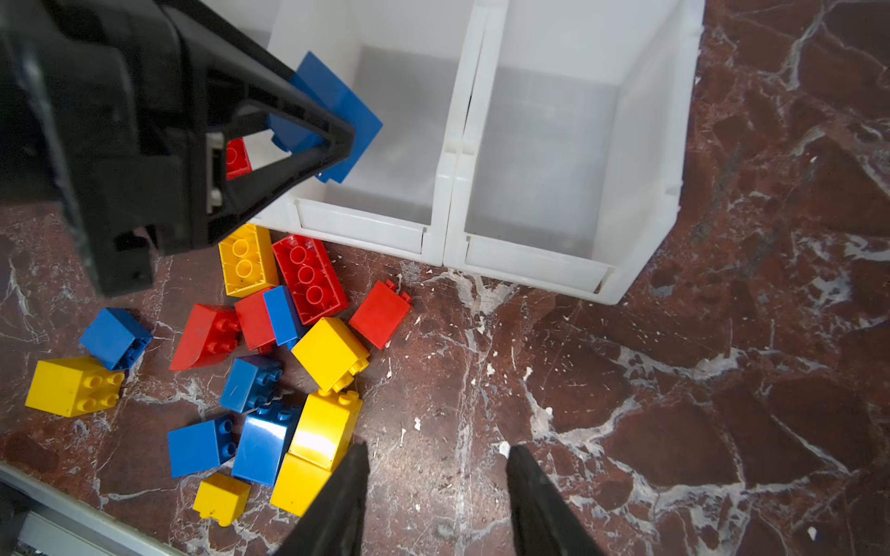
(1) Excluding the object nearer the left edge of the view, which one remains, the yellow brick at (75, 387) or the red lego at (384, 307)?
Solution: the red lego
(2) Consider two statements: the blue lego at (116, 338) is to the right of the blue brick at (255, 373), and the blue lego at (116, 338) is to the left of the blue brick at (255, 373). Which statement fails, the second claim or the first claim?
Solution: the first claim
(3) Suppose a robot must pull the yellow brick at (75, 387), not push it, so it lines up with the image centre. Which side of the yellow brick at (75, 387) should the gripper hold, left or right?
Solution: right
